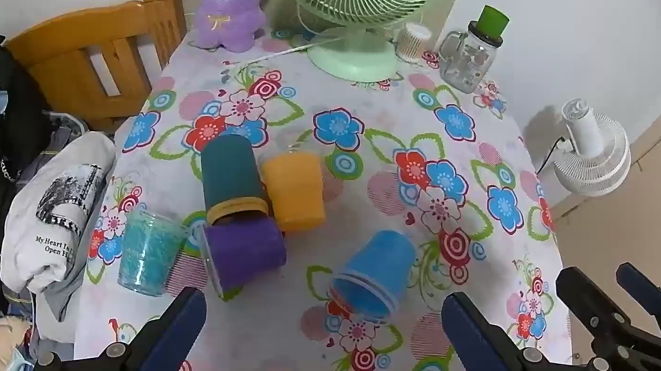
- If the blue cup @ <373, 272> and the dark teal cup @ <230, 178> swapped places, would the blue cup @ <373, 272> end up farther right in the picture? Format: JSON
- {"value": "no"}
- Which side of the frame should the arm head for if it wants to touch the green lid: right or left? Format: JSON
- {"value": "right"}
- Ranked by vertical place in the image, with rank 1 nearest the top edge, which of the orange cup @ <294, 190> or the green lid has the higher-numbered rank? Format: JSON
- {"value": "the orange cup"}
- If the camera panned right, would the green lid's distance from the centre of the view grow? Format: JSON
- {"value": "no"}
- If I put my fingers on the left side of the purple cup @ <244, 256>, from the camera's view, are they between the purple cup @ <244, 256> and the blue cup @ <373, 272>? Format: JSON
- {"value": "no"}
